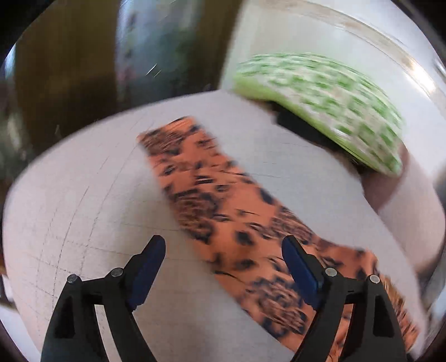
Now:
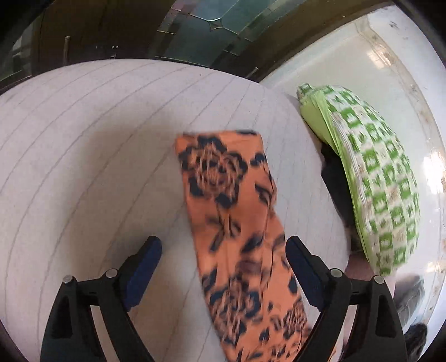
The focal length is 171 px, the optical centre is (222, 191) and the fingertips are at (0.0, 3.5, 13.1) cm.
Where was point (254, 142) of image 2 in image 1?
[188, 121]
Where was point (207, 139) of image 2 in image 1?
[155, 131]
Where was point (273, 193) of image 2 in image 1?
[212, 140]
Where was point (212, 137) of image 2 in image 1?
[159, 129]
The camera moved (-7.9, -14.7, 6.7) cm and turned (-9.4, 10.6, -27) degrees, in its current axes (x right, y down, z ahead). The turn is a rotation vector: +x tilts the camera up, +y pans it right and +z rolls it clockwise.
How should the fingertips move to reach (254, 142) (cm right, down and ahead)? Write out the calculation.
Match in image 1: (188, 121)
Lens distortion: too large to triangulate
Depth by eye ≈ 18.7 cm
Right of the camera ≈ 3.6 cm
Down from the camera ≈ -5.6 cm
From the fingertips = (right, down, depth) − fingertips = (3.6, -5.6, 18.7) − (0.0, 3.5, 13.1) = (3.6, -9.1, 5.6) cm
Would the fingertips close on that exact spot? no
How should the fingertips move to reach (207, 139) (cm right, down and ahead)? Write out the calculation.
Match in image 1: (155, 131)
Lens distortion: too large to triangulate
Depth by eye ≈ 16.0 cm
Right of the camera = (x − centre x) × depth / focal length = (207 − 222) × 16.0 / 171 = -1.4 cm
Down from the camera = (y − centre y) × depth / focal length = (139 − 191) × 16.0 / 171 = -4.9 cm
From the fingertips = (right, down, depth) − fingertips = (-1.4, -4.9, 16.0) − (0.0, 3.5, 13.1) = (-1.4, -8.4, 2.9) cm
Would the fingertips close on that exact spot? no
